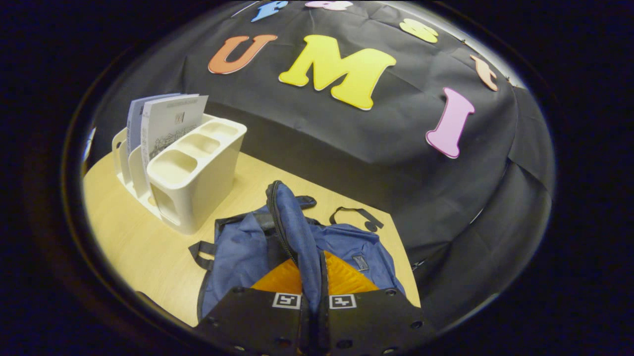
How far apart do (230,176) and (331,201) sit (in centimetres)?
33.8

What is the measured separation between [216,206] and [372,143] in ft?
1.643

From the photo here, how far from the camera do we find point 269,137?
1.804 feet

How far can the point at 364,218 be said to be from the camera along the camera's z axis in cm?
54.2

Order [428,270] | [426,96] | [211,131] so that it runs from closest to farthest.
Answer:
1. [211,131]
2. [426,96]
3. [428,270]

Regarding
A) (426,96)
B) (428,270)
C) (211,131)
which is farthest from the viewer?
(428,270)

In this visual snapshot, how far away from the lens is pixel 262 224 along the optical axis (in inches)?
11.35

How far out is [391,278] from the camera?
281 millimetres

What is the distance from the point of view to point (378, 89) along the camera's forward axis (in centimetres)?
40.5

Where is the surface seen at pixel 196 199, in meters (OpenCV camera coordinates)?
(-0.194, 0.012, 0.216)

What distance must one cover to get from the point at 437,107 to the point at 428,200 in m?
0.408

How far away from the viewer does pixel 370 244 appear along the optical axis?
354 mm

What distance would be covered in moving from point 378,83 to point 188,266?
0.733m

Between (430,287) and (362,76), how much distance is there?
40.63 inches

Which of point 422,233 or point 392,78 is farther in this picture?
point 422,233

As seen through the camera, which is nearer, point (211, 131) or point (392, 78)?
point (211, 131)

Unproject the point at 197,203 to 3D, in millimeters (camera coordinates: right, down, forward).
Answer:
(-201, 22, 225)

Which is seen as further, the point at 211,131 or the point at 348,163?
the point at 348,163

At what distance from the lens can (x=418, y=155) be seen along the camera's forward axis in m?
0.465

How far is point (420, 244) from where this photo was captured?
0.610 metres

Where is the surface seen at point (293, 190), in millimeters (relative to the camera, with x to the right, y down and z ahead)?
(-67, -9, 525)

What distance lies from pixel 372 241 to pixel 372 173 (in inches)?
11.24

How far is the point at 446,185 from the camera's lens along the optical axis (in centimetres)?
47.8
